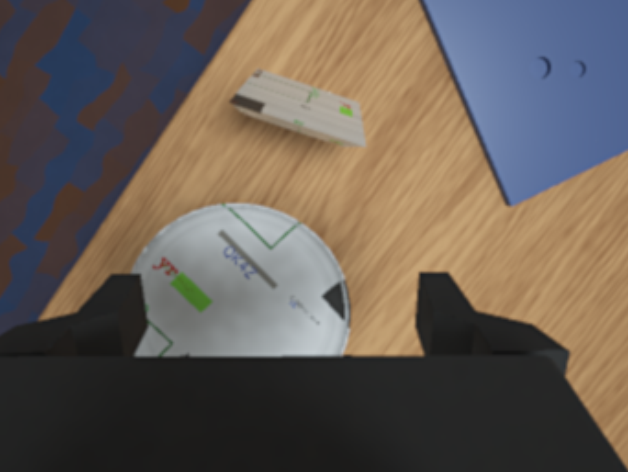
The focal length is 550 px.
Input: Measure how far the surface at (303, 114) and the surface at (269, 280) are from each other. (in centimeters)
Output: 11.7 cm
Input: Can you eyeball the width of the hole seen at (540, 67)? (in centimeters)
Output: 1.2 cm
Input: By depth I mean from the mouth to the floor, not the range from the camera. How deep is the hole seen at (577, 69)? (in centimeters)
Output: 0.3 cm
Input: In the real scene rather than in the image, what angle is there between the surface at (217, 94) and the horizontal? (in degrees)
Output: 0 deg
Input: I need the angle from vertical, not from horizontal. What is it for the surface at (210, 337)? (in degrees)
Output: 90 deg
